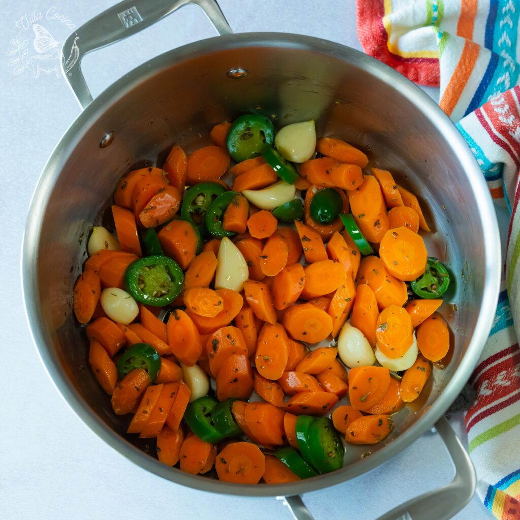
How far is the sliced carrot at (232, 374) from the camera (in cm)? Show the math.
Edges: (235, 353), (235, 399)
True size ≈ 2.6 cm
Apparent size = 399 − 353 = 46 px
Focal length ≈ 920 px
Distance = focal length × true size / apparent size = 920 × 2.6 / 46 = 52.0 cm
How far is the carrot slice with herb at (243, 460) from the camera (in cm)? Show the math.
Edges: (215, 463), (265, 462)
True size ≈ 2.8 cm
Apparent size = √((265 − 215)² + (463 − 462)²) = 50 px
Distance = focal length × true size / apparent size = 920 × 2.8 / 50 = 51.5 cm
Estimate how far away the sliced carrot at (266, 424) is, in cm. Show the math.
Edges: (264, 402), (264, 446)
True size ≈ 2.4 cm
Apparent size = 446 − 402 = 44 px
Distance = focal length × true size / apparent size = 920 × 2.4 / 44 = 50.2 cm
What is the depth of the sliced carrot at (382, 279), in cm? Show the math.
Edges: (362, 258), (403, 306)
True size ≈ 3.6 cm
Apparent size = √((403 − 362)² + (306 − 258)²) = 63 px
Distance = focal length × true size / apparent size = 920 × 3.6 / 63 = 52.6 cm
